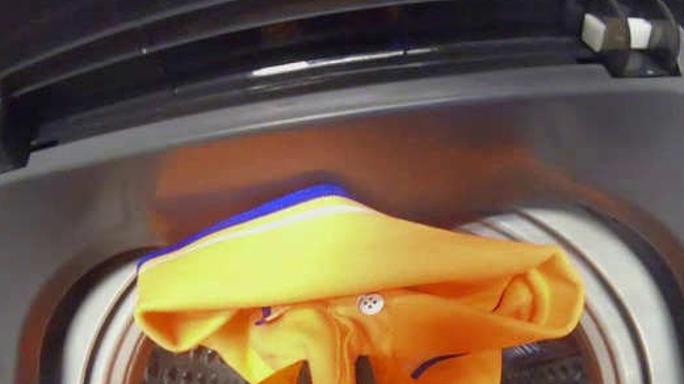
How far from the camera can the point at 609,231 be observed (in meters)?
0.144

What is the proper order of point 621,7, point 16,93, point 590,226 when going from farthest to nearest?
point 590,226, point 16,93, point 621,7

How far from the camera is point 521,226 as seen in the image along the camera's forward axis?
15.1 centimetres

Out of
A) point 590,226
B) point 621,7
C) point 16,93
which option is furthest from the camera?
point 590,226

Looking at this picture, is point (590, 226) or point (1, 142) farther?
point (590, 226)

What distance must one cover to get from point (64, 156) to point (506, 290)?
16.1 cm

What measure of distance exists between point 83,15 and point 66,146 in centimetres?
5.2

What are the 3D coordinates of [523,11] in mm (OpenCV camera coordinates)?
(53, -61, 108)

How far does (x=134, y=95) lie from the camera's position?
12.8 cm

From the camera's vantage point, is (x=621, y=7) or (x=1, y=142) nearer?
(x=621, y=7)

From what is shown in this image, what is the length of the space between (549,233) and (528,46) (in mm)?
80

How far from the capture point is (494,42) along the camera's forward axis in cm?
11.6

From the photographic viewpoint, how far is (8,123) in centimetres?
12.0

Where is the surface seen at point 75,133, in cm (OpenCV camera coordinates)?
(-9.2, -2.4, 12.8)

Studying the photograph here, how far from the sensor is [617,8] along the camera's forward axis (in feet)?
0.311

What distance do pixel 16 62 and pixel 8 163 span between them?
0.139ft

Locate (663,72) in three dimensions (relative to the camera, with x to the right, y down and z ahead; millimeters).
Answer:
(98, -42, 99)

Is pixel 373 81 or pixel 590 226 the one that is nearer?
pixel 373 81

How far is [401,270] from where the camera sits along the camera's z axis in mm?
127

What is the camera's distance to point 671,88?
0.097m

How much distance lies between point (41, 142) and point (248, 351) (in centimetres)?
11.7

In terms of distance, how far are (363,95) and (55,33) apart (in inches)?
3.90

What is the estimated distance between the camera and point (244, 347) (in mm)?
143
